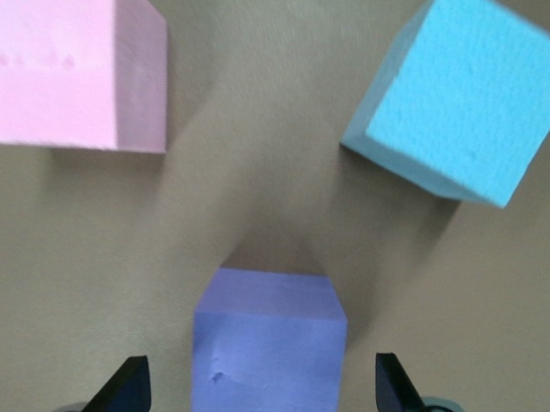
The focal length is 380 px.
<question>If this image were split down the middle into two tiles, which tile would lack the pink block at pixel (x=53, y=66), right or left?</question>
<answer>Right.</answer>
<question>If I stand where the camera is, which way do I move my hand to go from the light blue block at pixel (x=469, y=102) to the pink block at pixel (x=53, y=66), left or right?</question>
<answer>Left.</answer>
